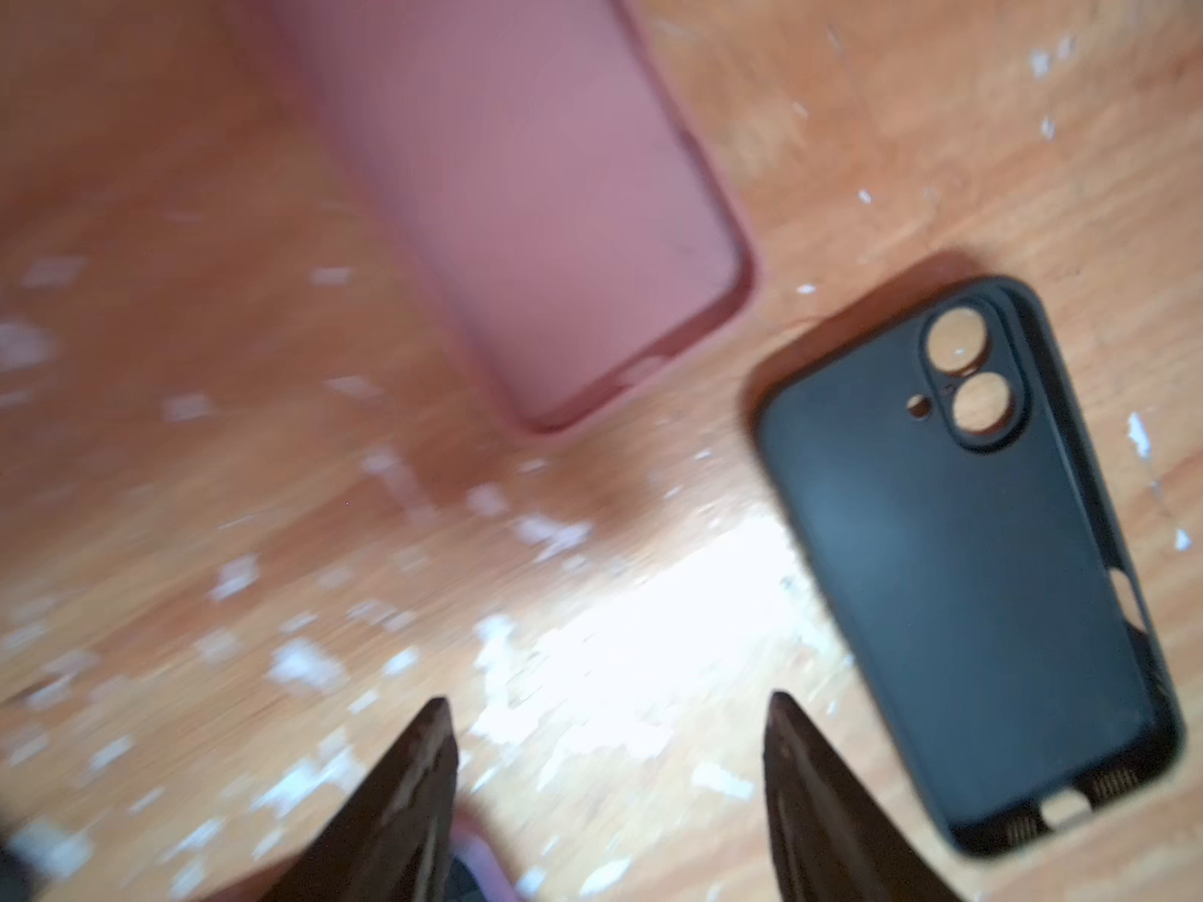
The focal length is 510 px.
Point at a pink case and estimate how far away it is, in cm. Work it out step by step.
Position in the image: (508, 129)
Edge pixels: (386, 230), (651, 62)
Span in pixels = √((651 − 386)² + (230 − 62)²) = 314 px
Real span ≈ 7.6 cm
Depth = focal length × real span / span in pixels = 510 × 7.6 / 314 = 12.3 cm
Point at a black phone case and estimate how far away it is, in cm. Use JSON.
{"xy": [959, 537], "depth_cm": 13.7}
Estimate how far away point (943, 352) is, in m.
0.134
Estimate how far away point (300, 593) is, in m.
0.142
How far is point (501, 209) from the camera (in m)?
0.127
